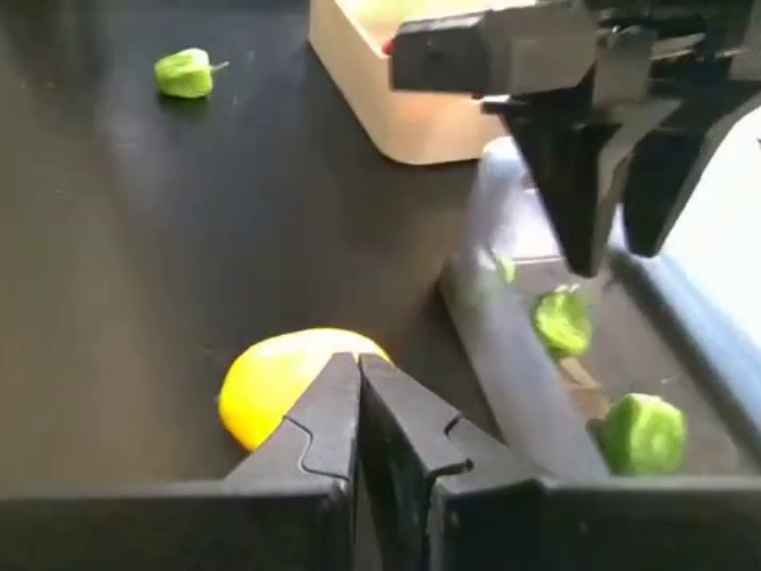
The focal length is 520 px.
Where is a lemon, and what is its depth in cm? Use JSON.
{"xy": [276, 370], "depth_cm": 19.3}
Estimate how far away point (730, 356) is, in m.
0.26
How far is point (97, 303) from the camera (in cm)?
24.4
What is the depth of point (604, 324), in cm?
28.2
